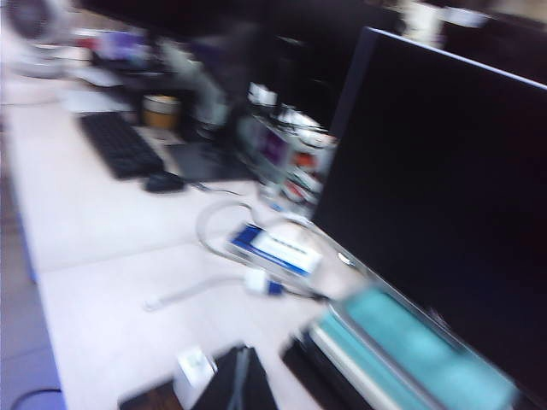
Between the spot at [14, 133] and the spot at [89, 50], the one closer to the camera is the spot at [14, 133].
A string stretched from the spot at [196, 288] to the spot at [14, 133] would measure 77 centimeters.
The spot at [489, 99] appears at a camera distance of 43 centimeters.
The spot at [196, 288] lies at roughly 74 centimeters from the camera.
